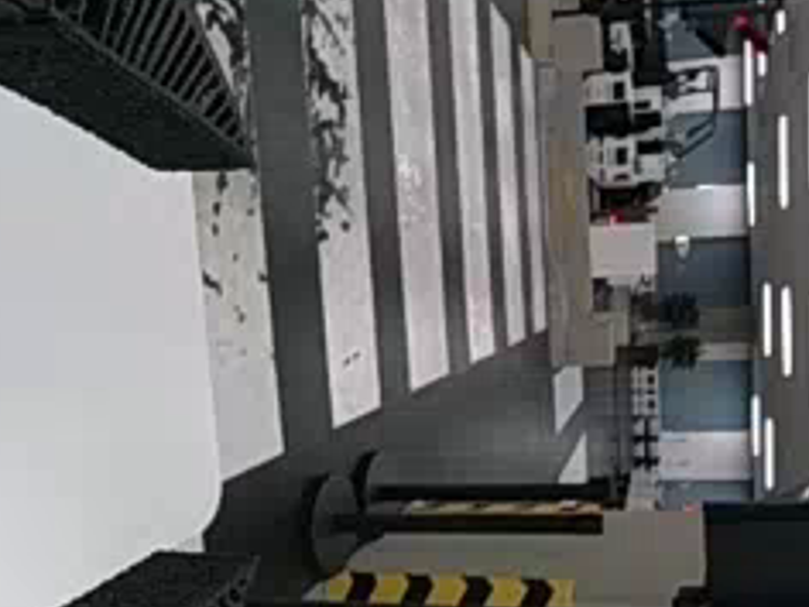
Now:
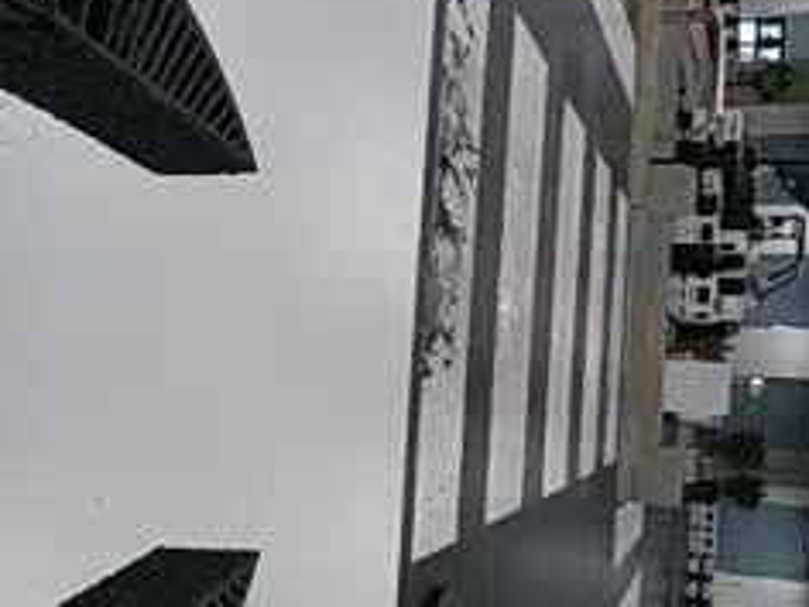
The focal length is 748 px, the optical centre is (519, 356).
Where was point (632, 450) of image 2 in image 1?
[563, 316]
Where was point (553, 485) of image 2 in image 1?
[481, 350]
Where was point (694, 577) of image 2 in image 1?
[640, 439]
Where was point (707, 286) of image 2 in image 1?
[625, 146]
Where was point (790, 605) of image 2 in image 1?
[733, 453]
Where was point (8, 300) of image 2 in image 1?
out of view
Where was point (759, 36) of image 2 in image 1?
out of view
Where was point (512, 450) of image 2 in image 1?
[431, 316]
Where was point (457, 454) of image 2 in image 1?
[370, 319]
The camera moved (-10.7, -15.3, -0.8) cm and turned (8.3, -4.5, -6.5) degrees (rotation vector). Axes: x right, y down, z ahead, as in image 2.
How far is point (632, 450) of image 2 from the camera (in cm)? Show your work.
In image 1: (563, 316)
Lens distortion: small
With the camera's turn undone = (563, 316) rotated by (-8.3, 4.5, 6.5) degrees = (621, 433)
Disparity in y = 433 - 450 = -17 px
Pixels from centre = 433 - 356 = 77 px
Depth = (focal length * move down - pixels from centre * move ahead) / disparity = (748 * (-15.3) - 77 * (-0.8)) / (-17) = (-11444.4 - (-61.6)) / (-17) = -11382.8 / (-17) = 669.6 cm
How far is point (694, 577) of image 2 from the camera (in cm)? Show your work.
In image 1: (640, 439)
Lens distortion: small
With the camera's turn undone = (640, 439) rotated by (-8.3, 4.5, 6.5) degrees = (689, 571)
Disparity in y = 571 - 577 = -6 px, too small to triangulate
Depth ≈ 1286.0 cm
